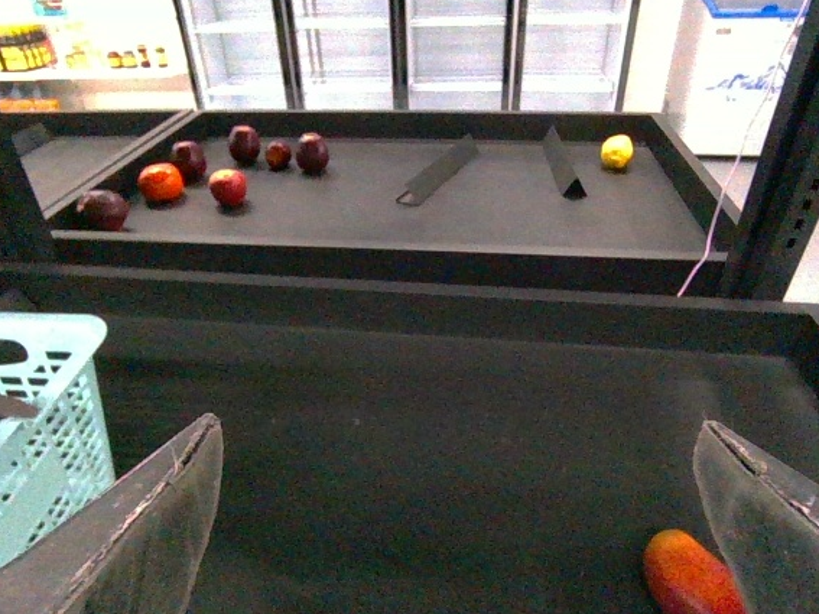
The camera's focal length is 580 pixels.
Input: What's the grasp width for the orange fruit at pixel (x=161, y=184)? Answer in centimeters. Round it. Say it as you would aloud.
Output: eight centimetres
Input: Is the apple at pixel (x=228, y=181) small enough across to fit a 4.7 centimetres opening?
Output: no
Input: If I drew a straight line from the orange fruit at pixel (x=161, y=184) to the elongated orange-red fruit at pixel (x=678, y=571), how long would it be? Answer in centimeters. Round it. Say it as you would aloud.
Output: one hundred six centimetres
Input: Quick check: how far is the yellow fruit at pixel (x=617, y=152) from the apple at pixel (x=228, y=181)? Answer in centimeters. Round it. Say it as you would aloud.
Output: seventy-nine centimetres
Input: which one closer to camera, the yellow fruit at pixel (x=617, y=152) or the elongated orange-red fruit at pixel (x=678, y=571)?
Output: the elongated orange-red fruit
